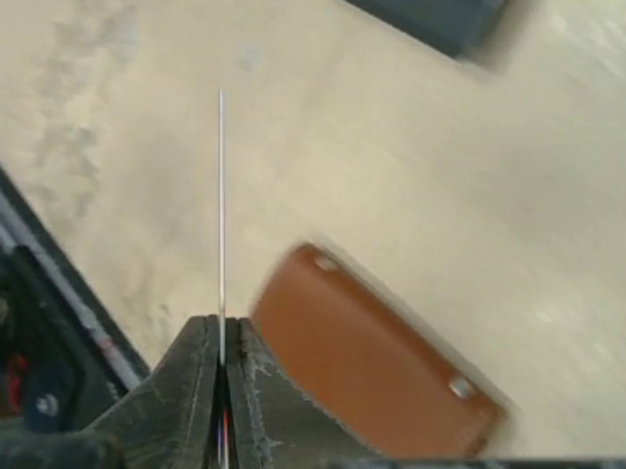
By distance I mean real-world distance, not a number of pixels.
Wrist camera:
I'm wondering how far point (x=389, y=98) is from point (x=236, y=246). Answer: about 11.0 centimeters
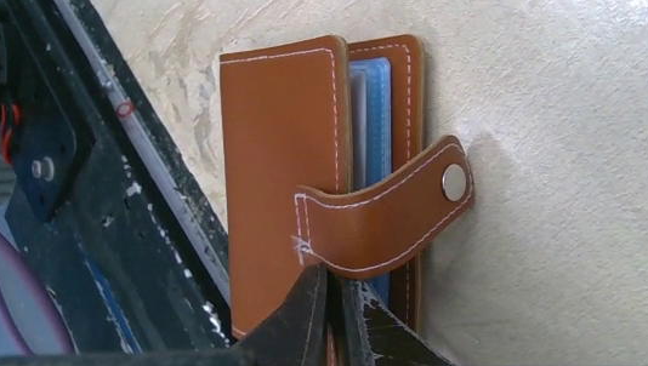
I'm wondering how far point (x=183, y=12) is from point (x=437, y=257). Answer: about 14.9 centimeters
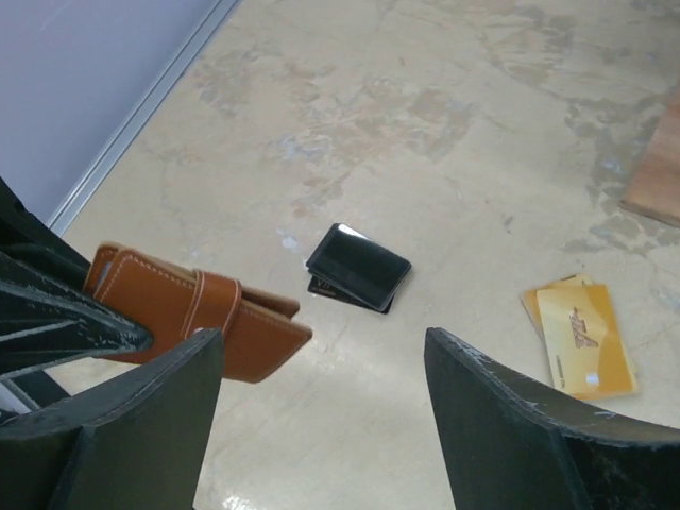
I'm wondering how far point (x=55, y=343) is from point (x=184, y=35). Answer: about 64.7 centimeters
